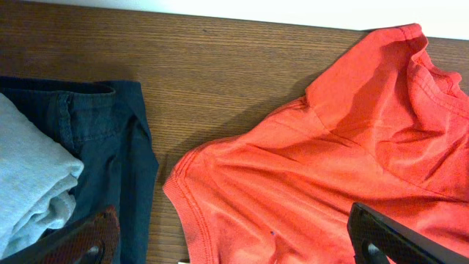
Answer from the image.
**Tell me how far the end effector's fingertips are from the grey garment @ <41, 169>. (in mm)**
141 mm away.

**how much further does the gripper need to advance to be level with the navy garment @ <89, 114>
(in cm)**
10.3 cm forward.

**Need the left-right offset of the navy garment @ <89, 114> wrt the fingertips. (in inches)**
4.5 in to the left, roughly.

